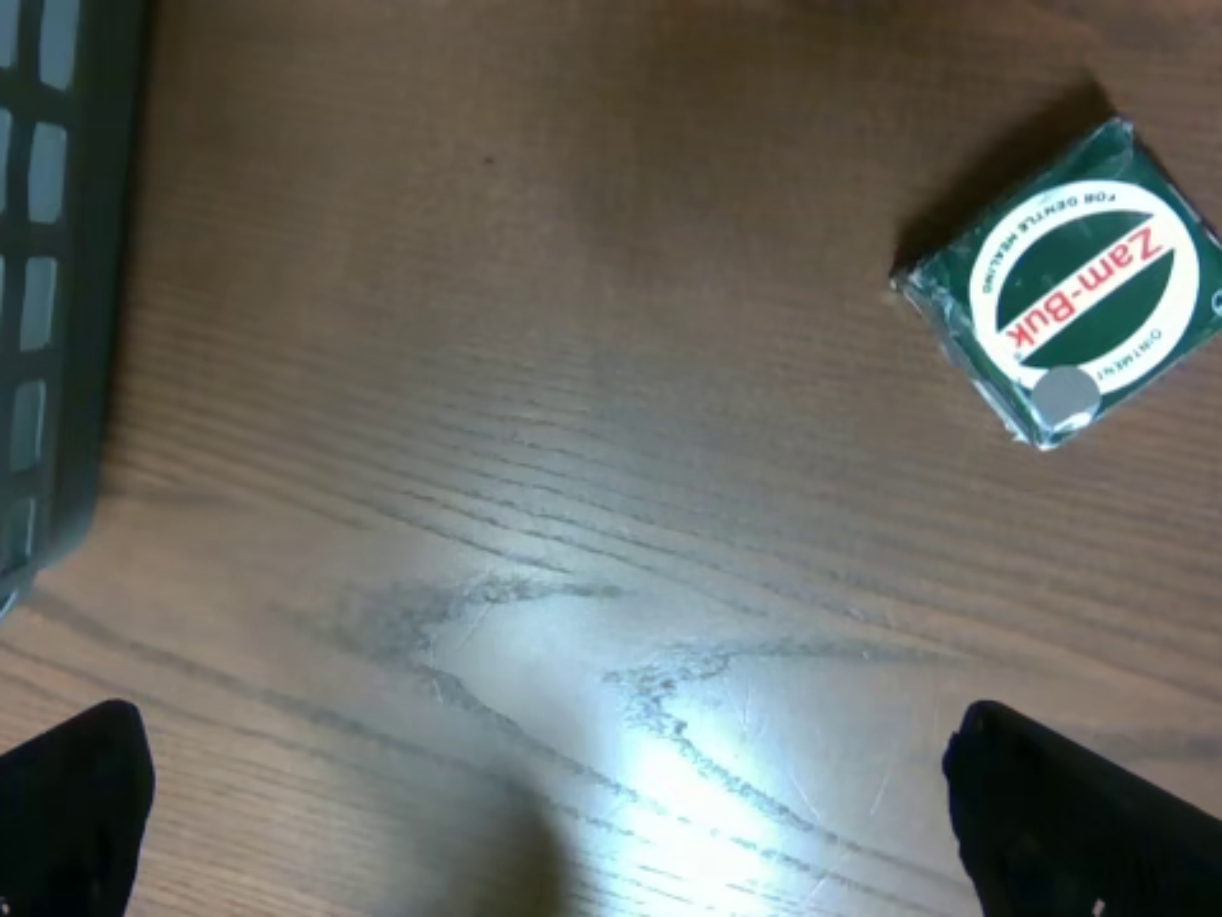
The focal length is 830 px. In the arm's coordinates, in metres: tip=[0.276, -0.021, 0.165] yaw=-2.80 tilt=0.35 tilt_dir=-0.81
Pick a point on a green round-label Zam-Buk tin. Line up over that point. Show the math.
Green round-label Zam-Buk tin: pixel (1085, 284)
Where the gripper would land: (618, 489)
Gap right in the image ≈ 0.123 m
Gap up in the image ≈ 0.065 m
Image right, in the arm's axes = (cos(yaw), sin(yaw)) = (cos(-2.80), sin(-2.80)) = (-0.942, -0.335)
Image up, in the arm's axes = (-sin(yaw), cos(yaw)) = (0.335, -0.942)
Move = gap right × image right + gap up × image up = 0.123 × (-0.942, -0.335) + 0.065 × (0.335, -0.942) = (-0.094, -0.102) m
Goal = tip + move = (0.276, -0.021) + (-0.094, -0.102) = (0.182, -0.123) m
Length of the move = √((-0.094)² + (-0.102)²) = 0.139 m
Lined up to begin with (within 0.02 m)? 0.139 ≥ 0.02, so no
